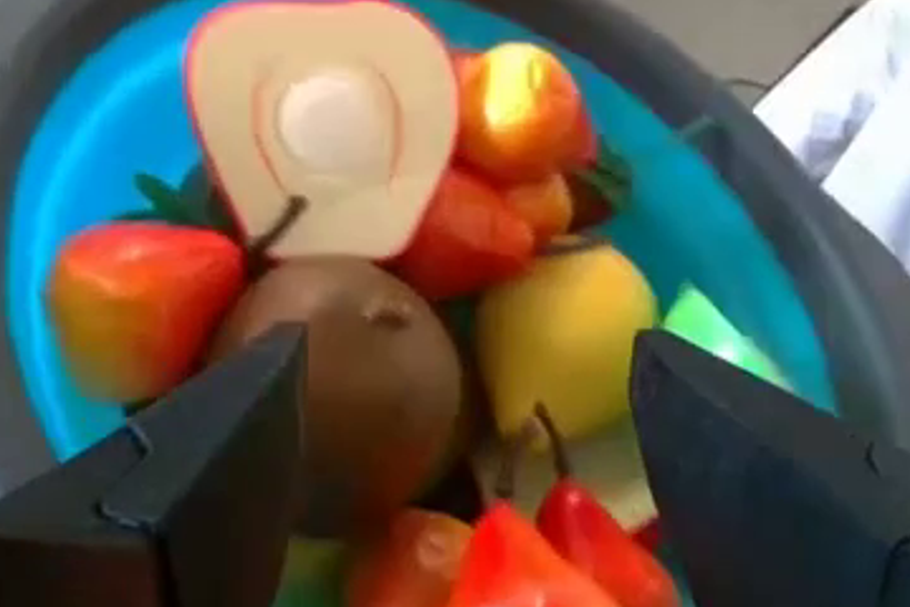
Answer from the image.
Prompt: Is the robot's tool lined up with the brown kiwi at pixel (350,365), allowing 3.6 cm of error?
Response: Yes

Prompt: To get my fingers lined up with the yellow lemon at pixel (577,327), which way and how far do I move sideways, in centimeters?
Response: Right by 3 cm

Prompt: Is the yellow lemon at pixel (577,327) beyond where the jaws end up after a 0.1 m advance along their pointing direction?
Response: No

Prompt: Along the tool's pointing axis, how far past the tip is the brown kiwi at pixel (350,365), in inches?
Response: 1 in

